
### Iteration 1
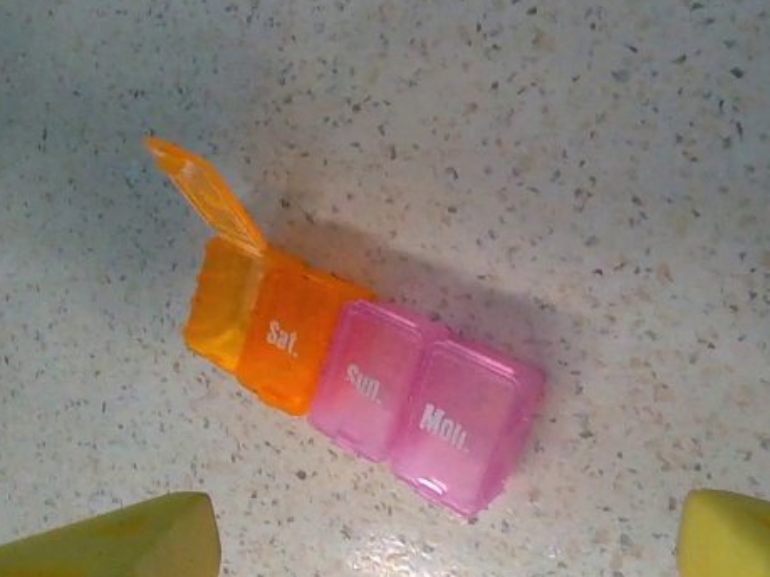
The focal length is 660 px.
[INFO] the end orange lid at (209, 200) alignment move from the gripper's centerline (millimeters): left by 66; up by 12
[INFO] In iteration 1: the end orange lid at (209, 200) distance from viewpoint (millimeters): 183

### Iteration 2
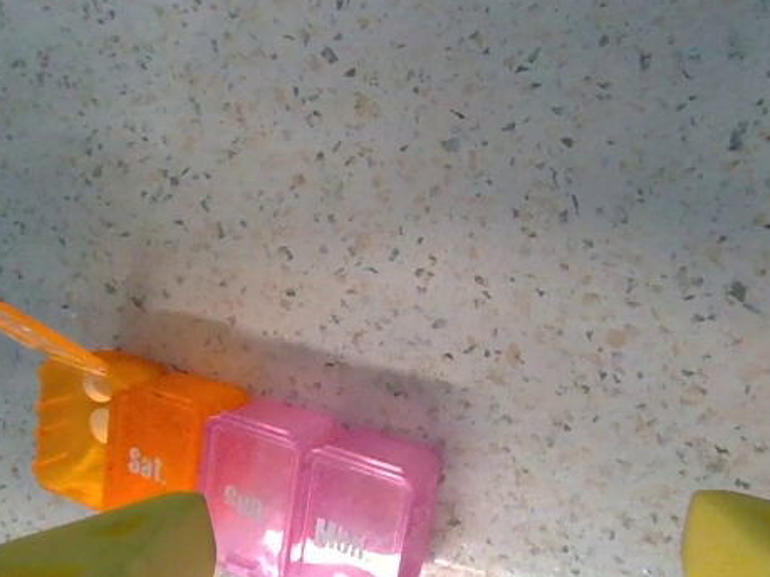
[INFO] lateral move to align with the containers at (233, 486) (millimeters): left by 51
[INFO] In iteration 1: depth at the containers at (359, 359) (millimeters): 179

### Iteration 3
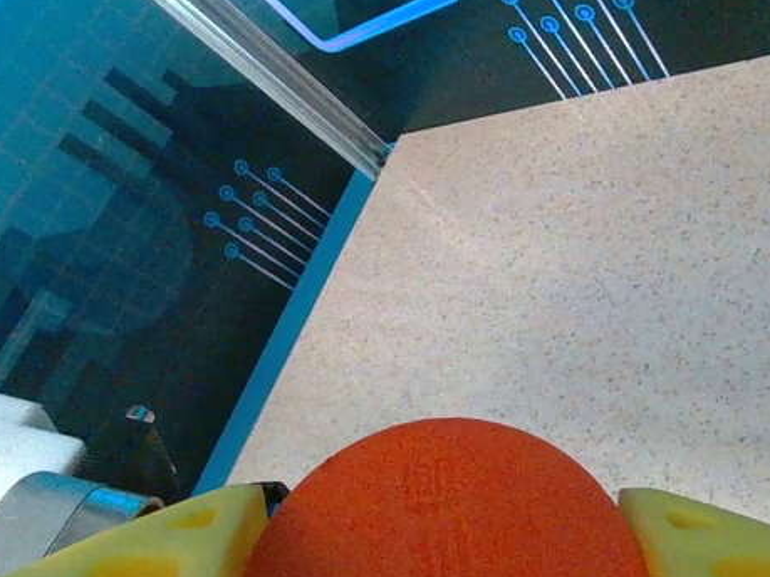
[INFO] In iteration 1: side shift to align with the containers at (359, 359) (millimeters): left by 23
